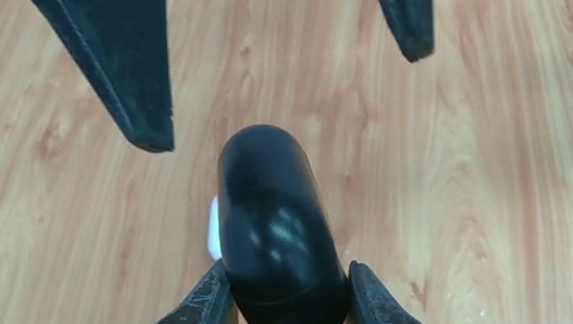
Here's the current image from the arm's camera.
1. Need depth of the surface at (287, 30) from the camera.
0.585 m.
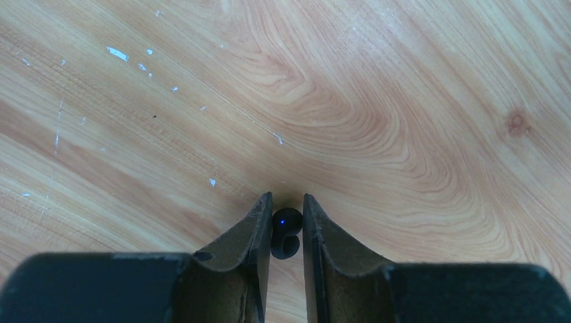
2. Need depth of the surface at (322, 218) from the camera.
0.106 m.
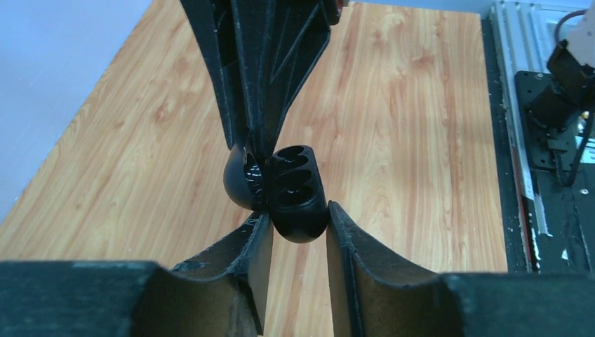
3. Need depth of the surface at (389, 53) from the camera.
0.579 m.
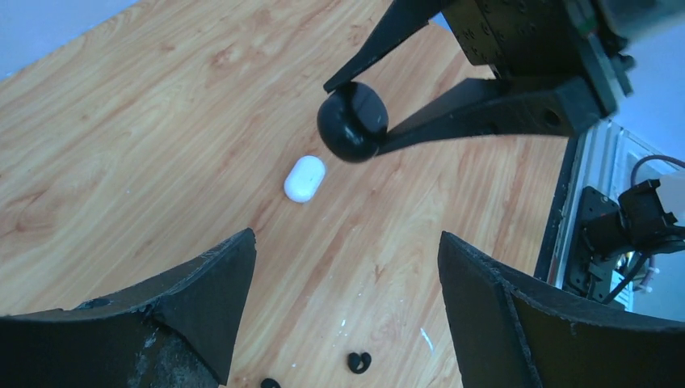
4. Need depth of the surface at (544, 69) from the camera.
0.142 m.
